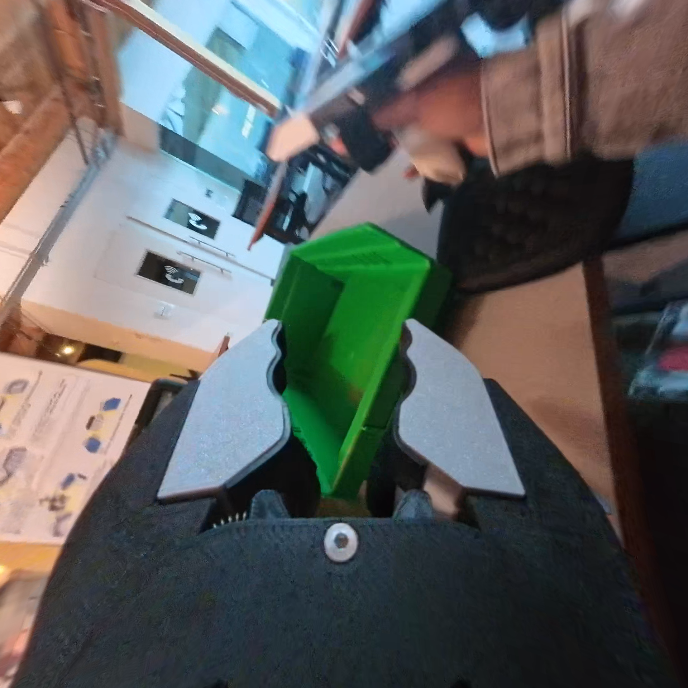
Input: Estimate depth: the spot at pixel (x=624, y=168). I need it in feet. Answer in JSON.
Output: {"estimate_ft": 0.5}
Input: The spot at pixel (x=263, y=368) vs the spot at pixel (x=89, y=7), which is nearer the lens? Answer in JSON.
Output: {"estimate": "spot at pixel (x=263, y=368)"}
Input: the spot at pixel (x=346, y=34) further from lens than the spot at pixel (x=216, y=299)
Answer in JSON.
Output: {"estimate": false}
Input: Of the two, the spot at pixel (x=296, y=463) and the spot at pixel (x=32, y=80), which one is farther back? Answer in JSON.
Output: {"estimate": "spot at pixel (x=32, y=80)"}
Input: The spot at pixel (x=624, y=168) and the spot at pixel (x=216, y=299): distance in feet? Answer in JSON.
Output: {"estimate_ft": 17.3}
